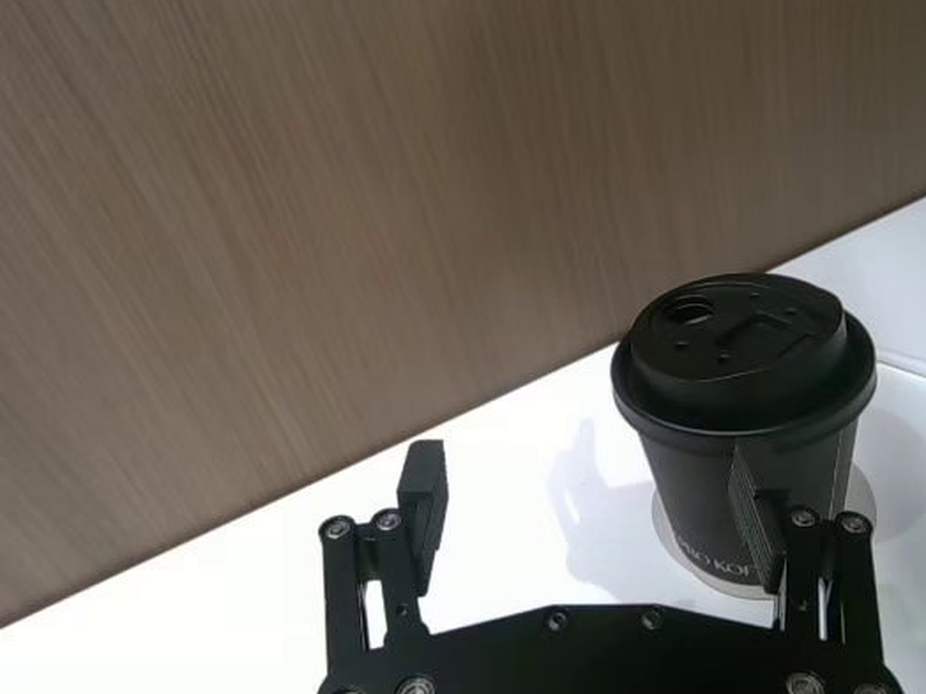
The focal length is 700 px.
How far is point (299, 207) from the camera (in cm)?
32.7
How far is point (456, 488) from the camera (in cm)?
35.4
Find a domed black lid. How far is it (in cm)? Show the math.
Pixel: (732, 352)
Opposite edges: (617, 354), (873, 354)
Apparent size = 873 − 617 = 256 px
Actual size ≈ 8.1 cm
Distance from the camera = focal length × actual size / apparent size = 700 × 8.1 / 256 = 22.1 cm
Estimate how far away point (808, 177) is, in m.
0.47
